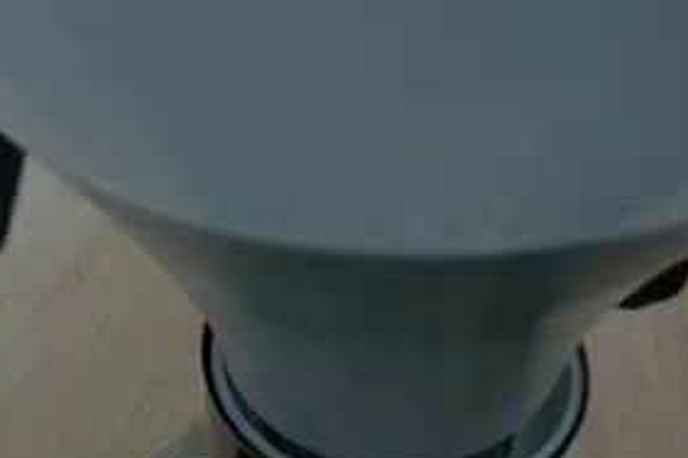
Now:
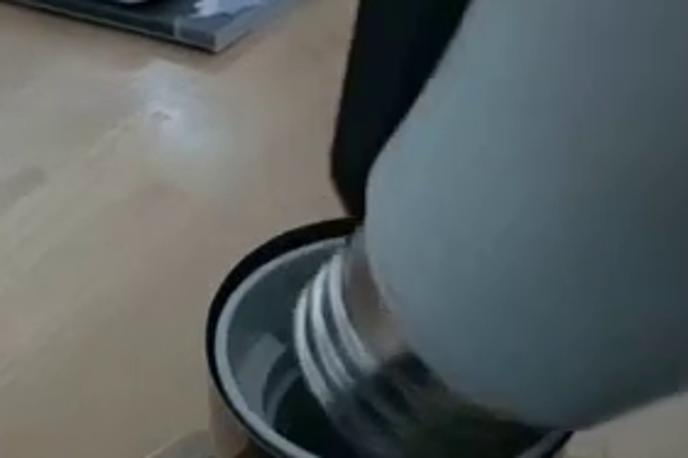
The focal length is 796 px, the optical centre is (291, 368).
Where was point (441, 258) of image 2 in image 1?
moved
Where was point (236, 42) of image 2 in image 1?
out of view
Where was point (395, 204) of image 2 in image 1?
moved
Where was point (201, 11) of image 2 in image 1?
out of view
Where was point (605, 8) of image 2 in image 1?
moved
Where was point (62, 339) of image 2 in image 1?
out of view
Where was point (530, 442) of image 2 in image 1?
on the gripper
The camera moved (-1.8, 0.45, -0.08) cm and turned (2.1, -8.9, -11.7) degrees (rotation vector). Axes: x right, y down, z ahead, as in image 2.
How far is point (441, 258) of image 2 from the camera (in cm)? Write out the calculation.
Match in image 1: it moved, so can't triangulate
Depth by eye ~ 5.9 cm
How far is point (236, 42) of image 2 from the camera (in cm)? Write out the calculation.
Match in image 1: out of view, so can't triangulate
Depth by eye ~ 32.7 cm
